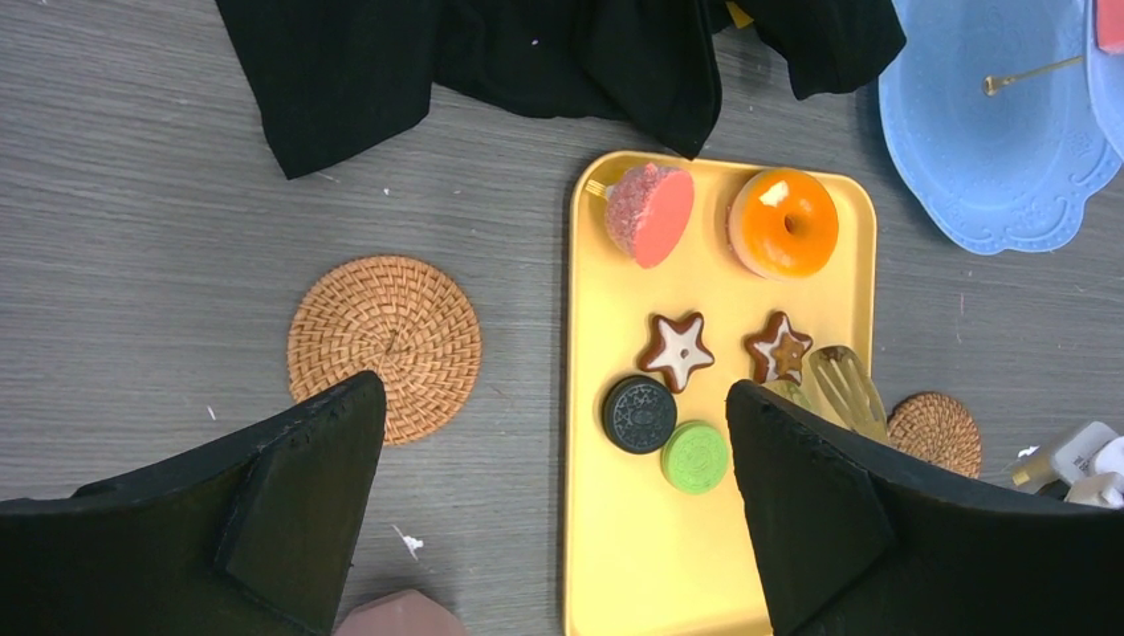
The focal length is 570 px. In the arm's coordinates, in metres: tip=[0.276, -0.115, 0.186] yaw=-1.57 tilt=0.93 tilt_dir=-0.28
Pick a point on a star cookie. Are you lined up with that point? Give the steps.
Star cookie: at (676, 354)
Spot straight below the gripper: (448, 358)
Error right in the image ≈ 0.133 m
Error up in the image ≈ 0.000 m
Image right, in the arm's axes = (cos(yaw), sin(yaw)) = (cos(-1.57), sin(-1.57)) = (0.001, -1.000)
Image up, in the arm's axes = (-sin(yaw), cos(yaw)) = (1.000, 0.001)
Move = error right · image right + error up · image up = 0.133 · (0.001, -1.000) + 0.000 · (1.000, 0.001) = (0.000, -0.133) m
New position = tip + move = (0.276, -0.115) + (0.000, -0.133) = (0.276, -0.248) m
Distance to move = √(0.000² + (-0.133)²) = 0.133 m
Lined up (within 0.02 m)? 0.133 ≥ 0.02, so no
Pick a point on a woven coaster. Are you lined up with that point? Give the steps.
Woven coaster: at (385, 318)
Spot straight below the gripper: (448, 358)
Error right in the image ≈ -0.032 m
Error up in the image ≈ 0.021 m
Image right, in the arm's axes = (cos(yaw), sin(yaw)) = (cos(-1.57), sin(-1.57)) = (0.001, -1.000)
Image up, in the arm's axes = (-sin(yaw), cos(yaw)) = (1.000, 0.001)
Move = error right · image right + error up · image up = -0.032 · (0.001, -1.000) + 0.021 · (1.000, 0.001) = (0.021, 0.032) m
New position = tip + move = (0.276, -0.115) + (0.021, 0.032) = (0.297, -0.083) m
Distance to move = √(0.021² + 0.032²) = 0.038 m
Lined up (within 0.02 m)? 0.038 ≥ 0.02, so no
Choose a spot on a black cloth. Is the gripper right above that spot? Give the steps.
Black cloth: at (345, 60)
Spot straight below the gripper: (448, 358)
Error right in the image ≈ -0.052 m
Error up in the image ≈ 0.138 m
Image right, in the arm's axes = (cos(yaw), sin(yaw)) = (cos(-1.57), sin(-1.57)) = (0.001, -1.000)
Image up, in the arm's axes = (-sin(yaw), cos(yaw)) = (1.000, 0.001)
Move = error right · image right + error up · image up = -0.052 · (0.001, -1.000) + 0.138 · (1.000, 0.001) = (0.138, 0.052) m
New position = tip + move = (0.276, -0.115) + (0.138, 0.052) = (0.414, -0.063) m
Distance to move = √(0.138² + 0.052²) = 0.147 m
Lined up (within 0.02 m)? 0.147 ≥ 0.02, so no
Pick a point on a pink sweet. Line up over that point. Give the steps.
Pink sweet: at (654, 191)
Spot straight below the gripper: (448, 358)
Error right in the image ≈ 0.094 m
Error up in the image ≈ 0.084 m
Image right, in the arm's axes = (cos(yaw), sin(yaw)) = (cos(-1.57), sin(-1.57)) = (0.001, -1.000)
Image up, in the arm's axes = (-sin(yaw), cos(yaw)) = (1.000, 0.001)
Move = error right · image right + error up · image up = 0.094 · (0.001, -1.000) + 0.084 · (1.000, 0.001) = (0.084, -0.094) m
New position = tip + move = (0.276, -0.115) + (0.084, -0.094) = (0.360, -0.209) m
Distance to move = √(0.084² + (-0.094)²) = 0.126 m
Already lined up (within 0.02 m)? 0.126 ≥ 0.02, so no
